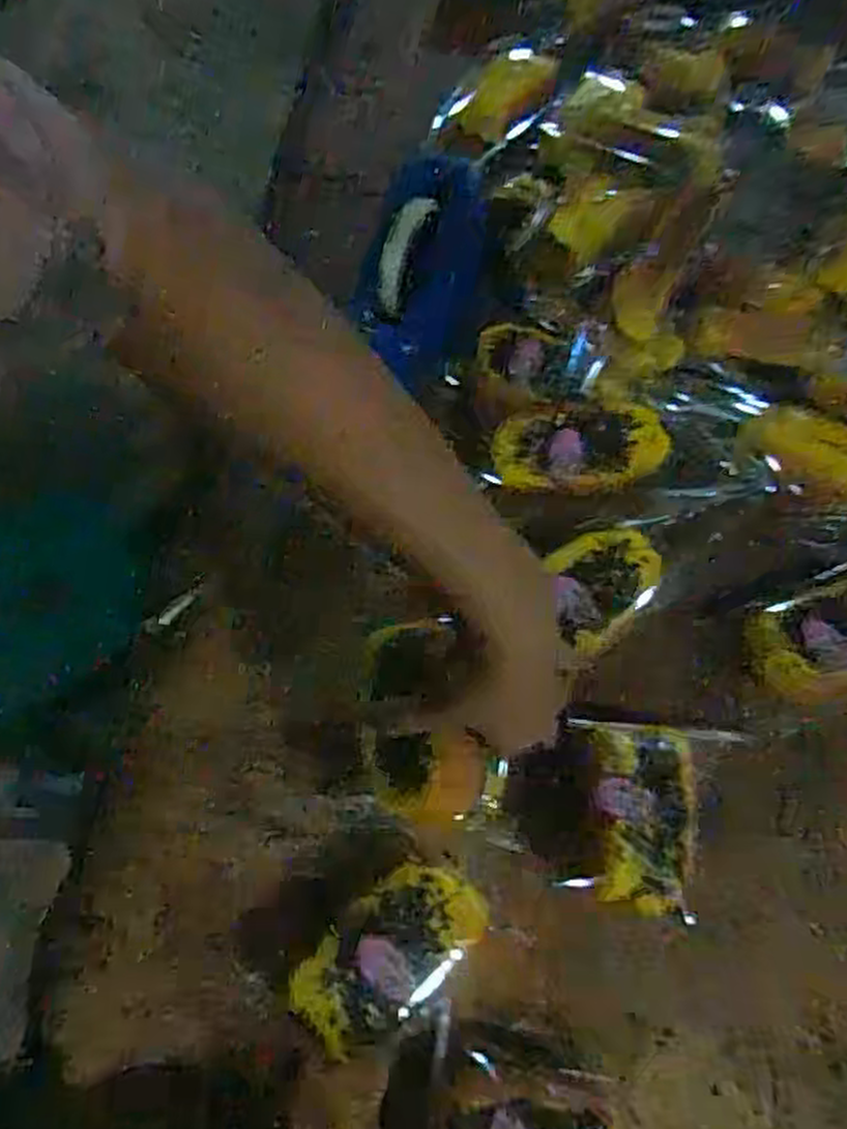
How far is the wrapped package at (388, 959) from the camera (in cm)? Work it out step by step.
Edges: (460, 872), (313, 1036)
Actual size: about 13.1 cm
Apparent size = sqrt((460 - 313)^2 + (1036 - 872)^2) = 220 px
Focal length: about 820 px
Depth = focal length * actual size / apparent size = 820 * 13.1 / 220 = 48.8 cm
